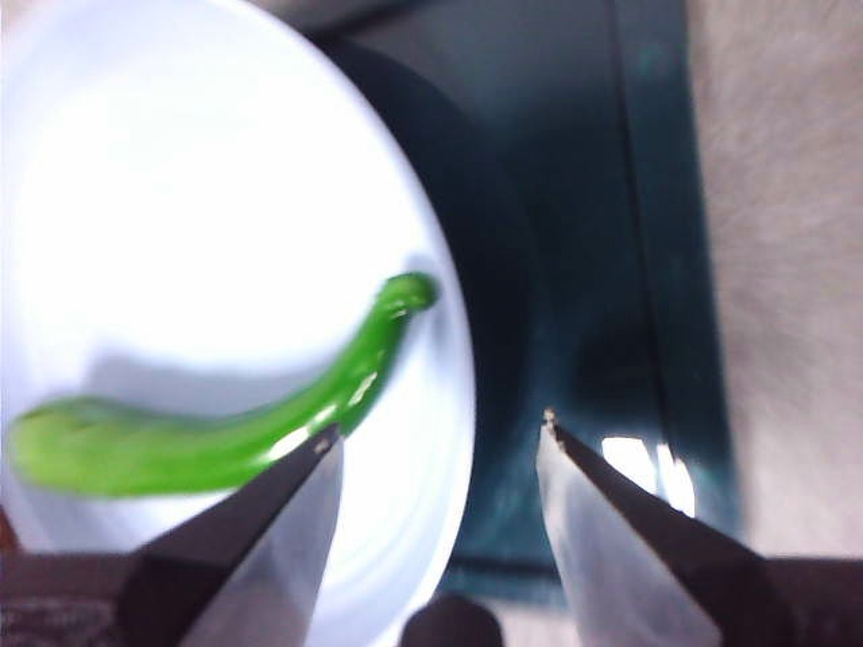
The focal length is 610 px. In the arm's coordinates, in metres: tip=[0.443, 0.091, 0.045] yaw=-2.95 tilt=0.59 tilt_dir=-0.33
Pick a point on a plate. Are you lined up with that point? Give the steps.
Plate: at (177, 177)
Going straight down, the gripper lands at: (456, 431)
Error right in the image ≈ -0.102 m
Error up in the image ≈ 0.064 m
Image right, in the arm's axes = (cos(yaw), sin(yaw)) = (cos(-2.95), sin(-2.95)) = (-0.982, -0.190)
Image up, in the arm's axes = (-sin(yaw), cos(yaw)) = (0.190, -0.982)
Move = error right × image right + error up × image up = -0.102 × (-0.982, -0.190) + 0.064 × (0.190, -0.982) = (0.112, -0.043) m
Target = tip + move = (0.443, 0.091) + (0.112, -0.043) = (0.555, 0.048) m
Length of the move = √(0.112² + (-0.043)²) = 0.120 m
Lined up (within 0.02 m)? 0.120 ≥ 0.02, so no
